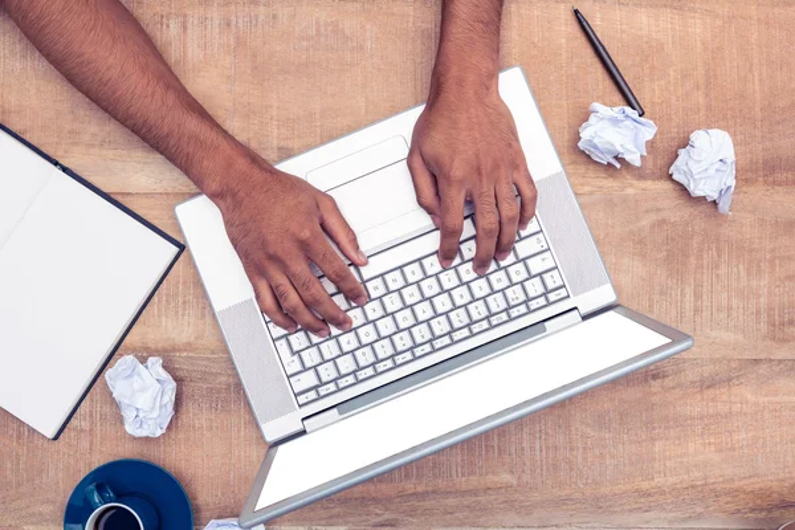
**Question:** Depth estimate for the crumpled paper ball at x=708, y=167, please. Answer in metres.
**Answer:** I'd say 1.039 metres.

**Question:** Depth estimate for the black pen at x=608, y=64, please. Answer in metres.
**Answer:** I'd say 1.058 metres.

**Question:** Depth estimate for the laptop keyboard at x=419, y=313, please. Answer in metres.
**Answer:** I'd say 0.997 metres.

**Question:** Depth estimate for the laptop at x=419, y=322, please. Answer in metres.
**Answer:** I'd say 0.998 metres.

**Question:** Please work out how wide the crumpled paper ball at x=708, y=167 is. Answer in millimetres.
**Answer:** My estimate is 67 millimetres.

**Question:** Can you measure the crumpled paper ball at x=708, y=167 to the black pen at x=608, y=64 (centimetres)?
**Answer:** Around 14.6 centimetres, point to point.

